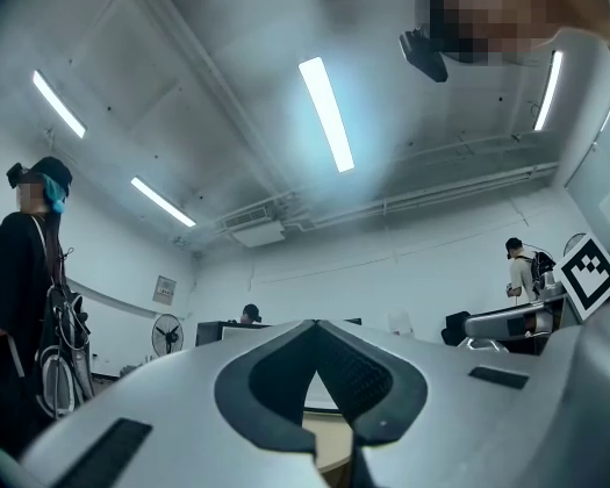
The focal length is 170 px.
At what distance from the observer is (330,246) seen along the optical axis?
10.296 ft

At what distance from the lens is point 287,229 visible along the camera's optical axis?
11.412 feet

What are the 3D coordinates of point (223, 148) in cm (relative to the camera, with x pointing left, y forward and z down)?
(124.8, 231.5, -141.7)

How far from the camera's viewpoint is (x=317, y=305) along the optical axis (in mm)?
2797

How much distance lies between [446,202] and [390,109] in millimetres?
1893

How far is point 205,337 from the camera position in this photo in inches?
32.19

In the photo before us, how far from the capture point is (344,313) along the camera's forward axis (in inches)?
101.28

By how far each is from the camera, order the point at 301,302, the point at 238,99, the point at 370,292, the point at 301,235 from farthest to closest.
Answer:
the point at 301,235
the point at 301,302
the point at 370,292
the point at 238,99

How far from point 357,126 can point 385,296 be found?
264.1 centimetres

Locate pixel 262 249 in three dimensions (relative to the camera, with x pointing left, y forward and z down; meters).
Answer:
(0.935, 3.779, 0.117)

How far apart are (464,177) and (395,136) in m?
1.521

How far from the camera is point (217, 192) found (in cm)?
304.6

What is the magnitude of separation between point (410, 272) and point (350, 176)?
1.926m

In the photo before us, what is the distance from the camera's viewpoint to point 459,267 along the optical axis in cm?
207.3

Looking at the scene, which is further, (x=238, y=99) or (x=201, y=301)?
(x=201, y=301)

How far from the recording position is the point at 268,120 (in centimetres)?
206.5

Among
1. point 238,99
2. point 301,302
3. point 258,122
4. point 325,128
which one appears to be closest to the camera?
point 325,128

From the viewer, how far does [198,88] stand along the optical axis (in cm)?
146.0

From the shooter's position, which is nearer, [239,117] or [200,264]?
[239,117]

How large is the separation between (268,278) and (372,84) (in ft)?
11.878

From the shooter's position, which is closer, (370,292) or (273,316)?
(370,292)

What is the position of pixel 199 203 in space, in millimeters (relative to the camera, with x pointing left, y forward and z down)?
(2151, 3245, -783)

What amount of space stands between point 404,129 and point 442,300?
2.728 metres
